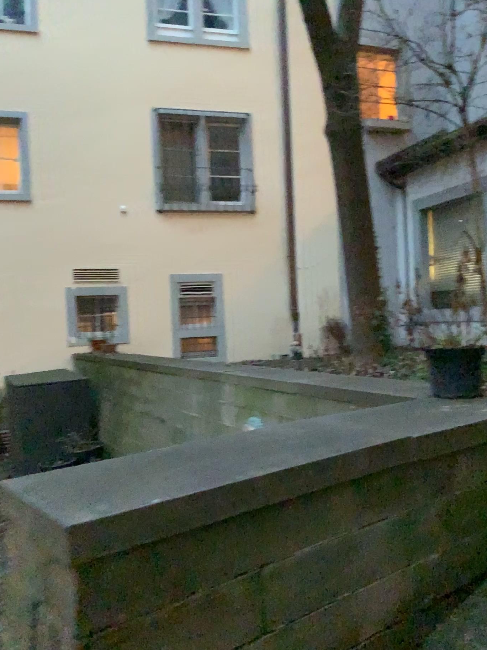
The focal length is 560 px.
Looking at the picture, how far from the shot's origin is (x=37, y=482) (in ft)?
4.42

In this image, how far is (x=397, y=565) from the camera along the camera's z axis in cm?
173

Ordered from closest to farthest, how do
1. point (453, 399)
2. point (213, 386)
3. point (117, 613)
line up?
point (117, 613) → point (453, 399) → point (213, 386)

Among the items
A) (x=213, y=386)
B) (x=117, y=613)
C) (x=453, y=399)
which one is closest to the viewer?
(x=117, y=613)

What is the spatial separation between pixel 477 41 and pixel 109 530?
14.1 ft

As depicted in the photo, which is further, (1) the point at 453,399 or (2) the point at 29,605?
(1) the point at 453,399

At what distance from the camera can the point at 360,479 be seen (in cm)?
165

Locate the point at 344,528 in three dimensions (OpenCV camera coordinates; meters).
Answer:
(0.28, 0.57, 1.60)

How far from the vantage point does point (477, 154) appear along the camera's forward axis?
4.51 meters

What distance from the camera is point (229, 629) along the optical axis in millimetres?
1338

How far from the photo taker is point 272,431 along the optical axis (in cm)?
187

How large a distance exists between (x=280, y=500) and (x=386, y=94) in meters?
3.94

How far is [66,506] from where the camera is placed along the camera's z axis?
116 cm

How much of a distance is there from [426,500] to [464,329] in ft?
3.31

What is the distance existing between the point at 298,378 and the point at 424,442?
5.58 ft

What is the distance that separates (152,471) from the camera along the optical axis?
1436 millimetres

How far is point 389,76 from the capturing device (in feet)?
14.6

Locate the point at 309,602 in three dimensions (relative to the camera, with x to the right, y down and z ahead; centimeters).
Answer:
(17, 73, 150)

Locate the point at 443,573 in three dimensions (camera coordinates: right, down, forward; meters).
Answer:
(0.66, 0.82, 1.88)

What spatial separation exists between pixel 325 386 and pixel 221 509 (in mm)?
1937

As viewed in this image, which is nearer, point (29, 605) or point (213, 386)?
point (29, 605)

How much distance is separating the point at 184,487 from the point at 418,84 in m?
4.24
